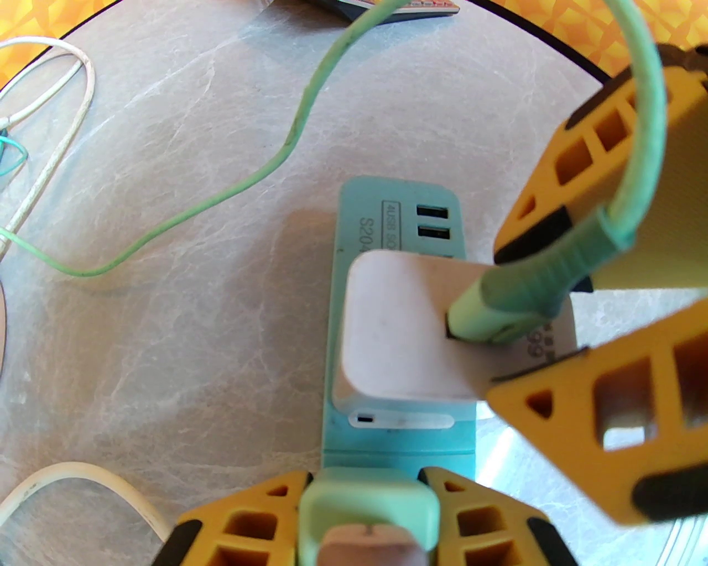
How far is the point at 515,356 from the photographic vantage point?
0.065m

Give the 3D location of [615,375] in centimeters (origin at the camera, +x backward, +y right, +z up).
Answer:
(-3.9, 3.5, -1.1)

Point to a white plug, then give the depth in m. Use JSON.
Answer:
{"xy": [398, 331], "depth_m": 0.063}

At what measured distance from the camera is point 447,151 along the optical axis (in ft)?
0.641

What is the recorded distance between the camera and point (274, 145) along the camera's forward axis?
179mm

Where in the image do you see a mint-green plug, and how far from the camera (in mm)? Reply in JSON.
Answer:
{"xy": [368, 508], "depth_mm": 55}

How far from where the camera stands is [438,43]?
0.245 meters

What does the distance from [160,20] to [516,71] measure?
325mm

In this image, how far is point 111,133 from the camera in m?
0.170

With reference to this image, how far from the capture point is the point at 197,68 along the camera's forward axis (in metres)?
0.198

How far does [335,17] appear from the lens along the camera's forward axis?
24.0 centimetres

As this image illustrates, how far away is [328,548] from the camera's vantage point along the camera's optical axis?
0.045 meters

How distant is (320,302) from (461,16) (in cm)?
33.7

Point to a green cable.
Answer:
(298, 126)

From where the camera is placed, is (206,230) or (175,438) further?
(206,230)

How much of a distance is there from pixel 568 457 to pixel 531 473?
12.7cm

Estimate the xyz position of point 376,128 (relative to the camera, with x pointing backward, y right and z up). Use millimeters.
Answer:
(-194, 13, 94)

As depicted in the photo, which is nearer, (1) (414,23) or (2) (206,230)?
(2) (206,230)

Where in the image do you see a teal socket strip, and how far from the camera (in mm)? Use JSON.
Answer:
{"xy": [387, 209], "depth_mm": 131}

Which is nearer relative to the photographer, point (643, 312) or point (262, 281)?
point (262, 281)

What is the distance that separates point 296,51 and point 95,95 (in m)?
0.151
